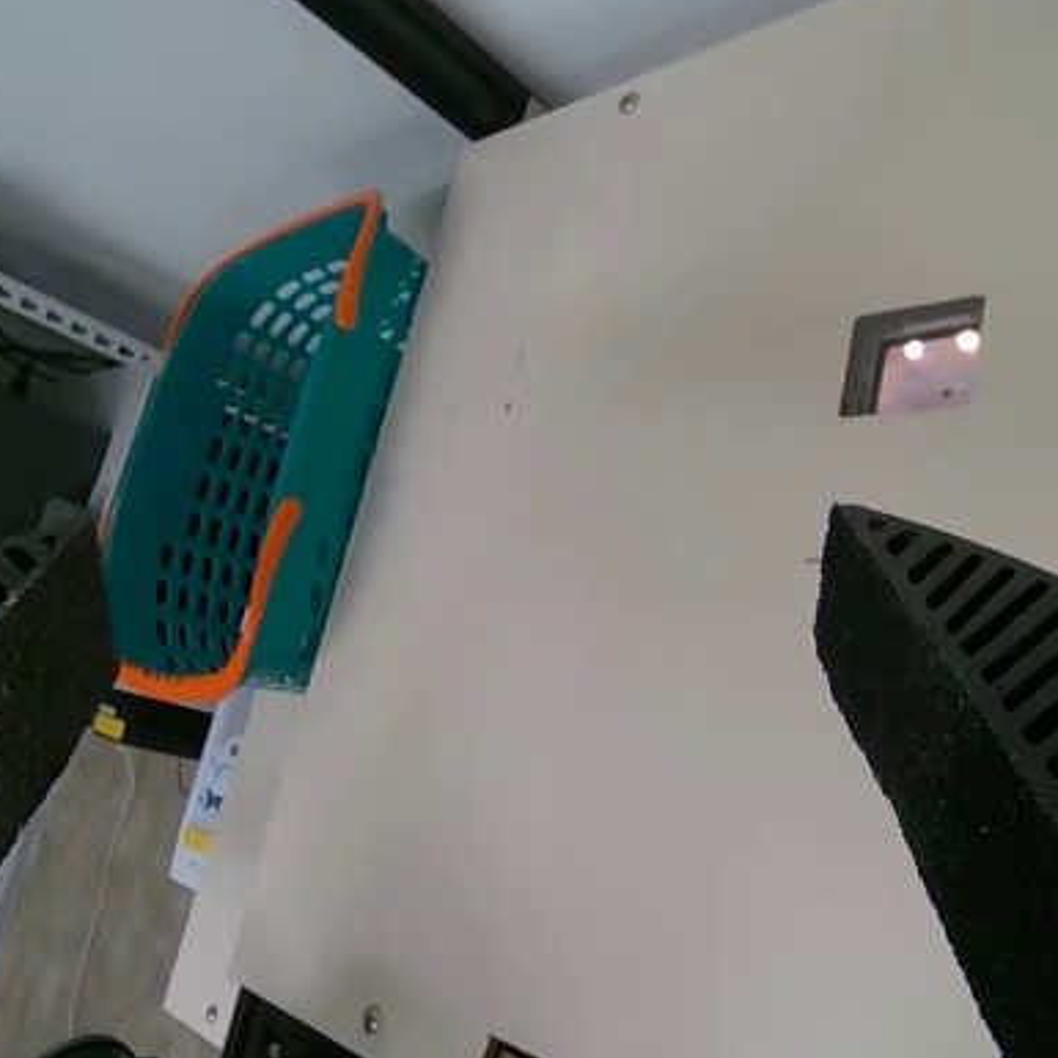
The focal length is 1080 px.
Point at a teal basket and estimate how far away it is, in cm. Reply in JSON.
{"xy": [240, 490], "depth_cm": 93.6}
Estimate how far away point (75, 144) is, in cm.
107.7
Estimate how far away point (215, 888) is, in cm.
91.5
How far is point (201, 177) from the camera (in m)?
1.088
